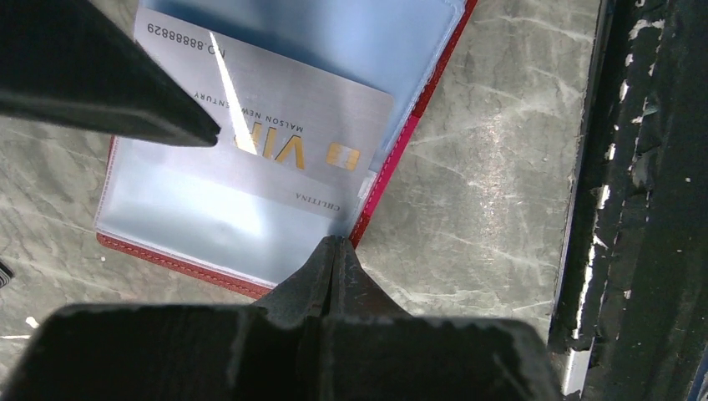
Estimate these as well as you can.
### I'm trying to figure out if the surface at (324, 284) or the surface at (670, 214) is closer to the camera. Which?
the surface at (324, 284)

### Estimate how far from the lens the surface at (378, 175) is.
0.138 metres

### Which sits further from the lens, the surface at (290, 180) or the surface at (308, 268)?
the surface at (290, 180)

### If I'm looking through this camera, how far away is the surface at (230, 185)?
0.138 metres

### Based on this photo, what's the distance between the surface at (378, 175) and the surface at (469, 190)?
0.038 metres

